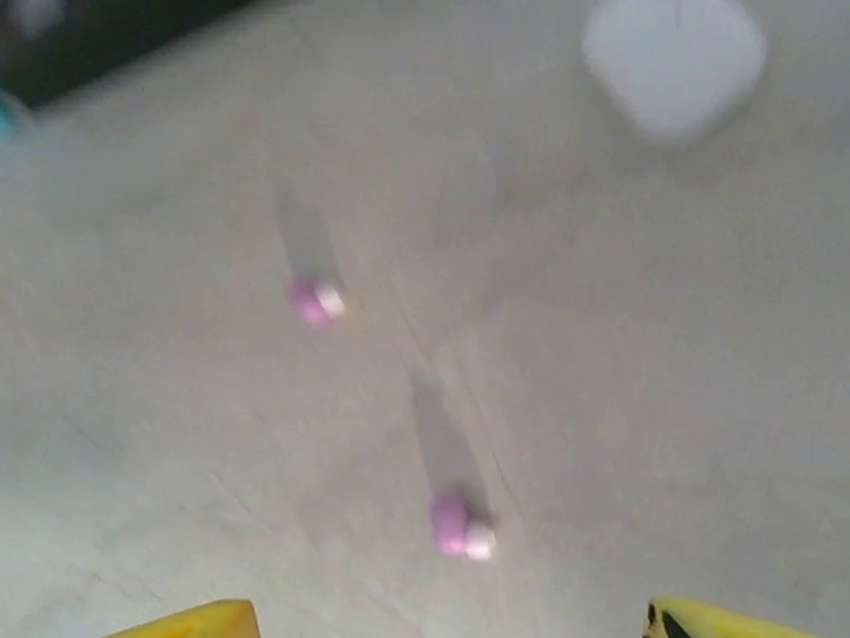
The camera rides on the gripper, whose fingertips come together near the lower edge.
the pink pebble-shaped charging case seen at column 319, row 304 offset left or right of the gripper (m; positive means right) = -0.054
